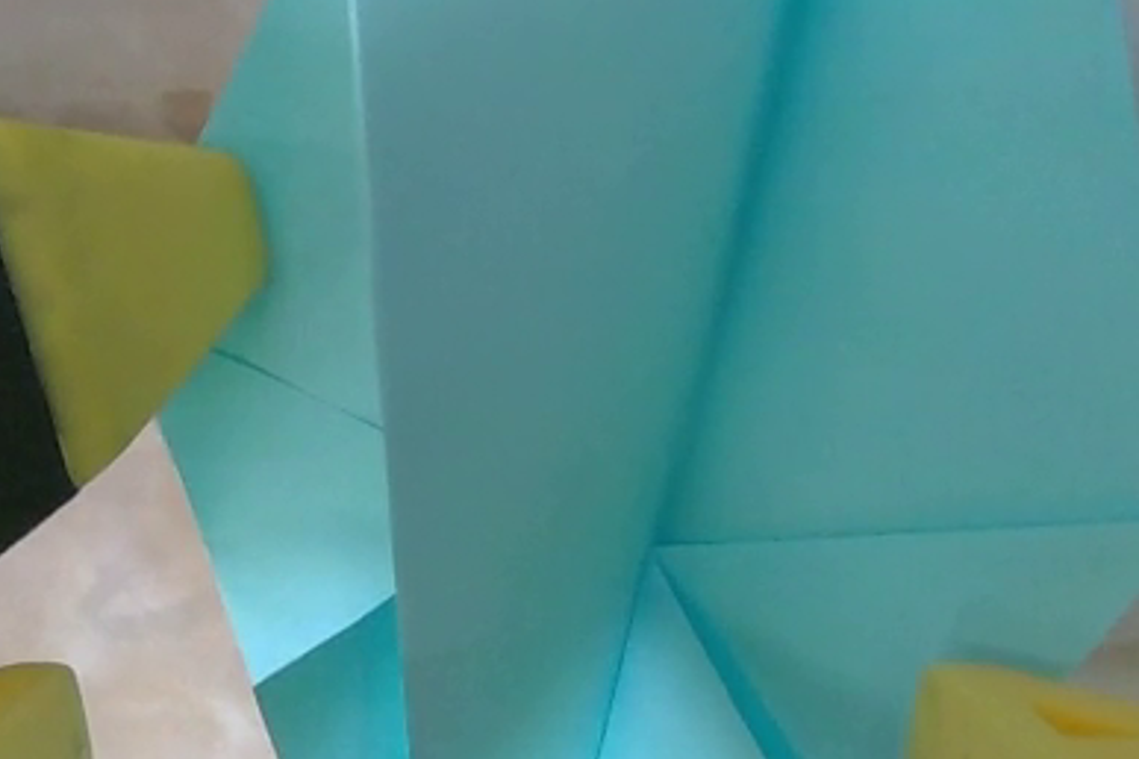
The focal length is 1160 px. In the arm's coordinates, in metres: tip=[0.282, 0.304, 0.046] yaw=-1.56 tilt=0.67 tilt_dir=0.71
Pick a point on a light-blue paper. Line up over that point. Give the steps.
Light-blue paper: at (704, 372)
Going straight down, the gripper lands at: (619, 639)
Offset right in the picture ≈ 0.009 m
Offset up in the picture ≈ 0.027 m
Picture right, in the arm's axes = (cos(yaw), sin(yaw)) = (cos(-1.56), sin(-1.56)) = (0.011, -1.000)
Picture up, in the arm's axes = (-sin(yaw), cos(yaw)) = (1.000, 0.011)
Move = offset right · picture right + offset up · picture up = 0.009 · (0.011, -1.000) + 0.027 · (1.000, 0.011) = (0.027, -0.009) m
New position = tip + move = (0.282, 0.304) + (0.027, -0.009) = (0.309, 0.295) m
Distance to move = √(0.027² + (-0.009)²) = 0.028 m
Lined up already (within 0.02 m)? 0.028 ≥ 0.02, so no
